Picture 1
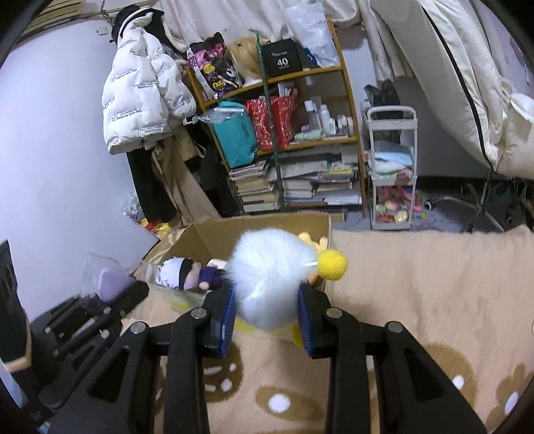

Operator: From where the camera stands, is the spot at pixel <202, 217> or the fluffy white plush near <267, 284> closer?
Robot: It's the fluffy white plush near <267, 284>.
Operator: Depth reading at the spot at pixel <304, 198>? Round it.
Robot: Somewhere near 106 cm.
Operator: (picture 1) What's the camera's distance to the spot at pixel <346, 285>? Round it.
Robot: 30 cm from the camera.
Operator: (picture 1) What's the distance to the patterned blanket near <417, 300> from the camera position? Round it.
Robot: About 22 cm.
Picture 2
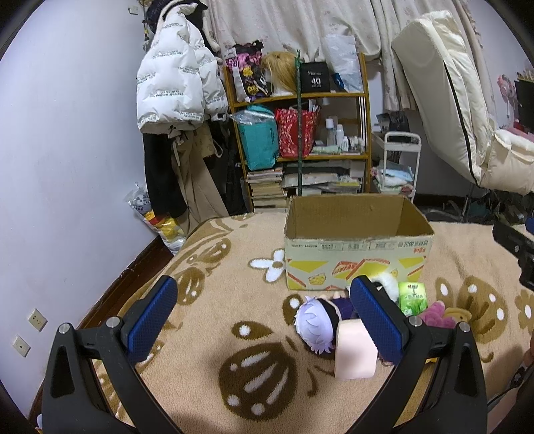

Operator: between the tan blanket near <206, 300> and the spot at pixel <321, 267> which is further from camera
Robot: Probably the tan blanket near <206, 300>.
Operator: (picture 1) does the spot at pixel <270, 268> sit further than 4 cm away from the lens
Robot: Yep
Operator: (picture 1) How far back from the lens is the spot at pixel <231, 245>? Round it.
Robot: It's 37 cm away.
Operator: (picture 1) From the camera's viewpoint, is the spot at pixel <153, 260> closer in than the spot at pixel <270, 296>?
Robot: Nope
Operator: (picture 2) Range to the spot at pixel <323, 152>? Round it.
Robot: I'd say 101 cm.
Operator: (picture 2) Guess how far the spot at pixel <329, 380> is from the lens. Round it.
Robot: Approximately 20 cm.
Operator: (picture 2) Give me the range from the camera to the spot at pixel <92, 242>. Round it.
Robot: Depth: 78 cm.
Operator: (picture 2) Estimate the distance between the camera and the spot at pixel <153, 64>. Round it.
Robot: The spot at pixel <153, 64> sits about 57 cm away.
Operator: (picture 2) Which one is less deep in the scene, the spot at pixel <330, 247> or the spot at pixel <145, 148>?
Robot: The spot at pixel <330, 247> is closer to the camera.
